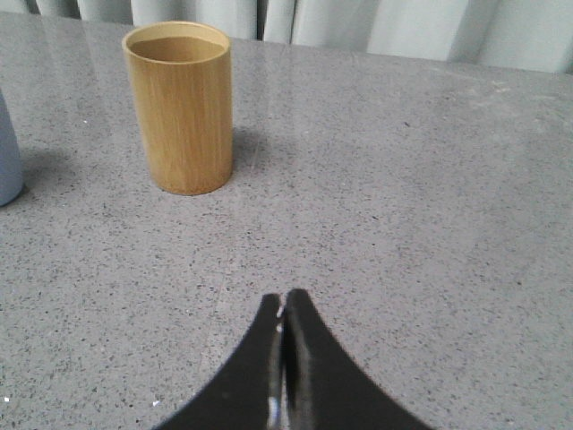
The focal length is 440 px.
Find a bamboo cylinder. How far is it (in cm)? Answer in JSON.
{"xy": [192, 69], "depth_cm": 32.5}
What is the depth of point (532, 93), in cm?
60.5
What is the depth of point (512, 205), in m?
0.43
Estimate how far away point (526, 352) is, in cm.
31.3
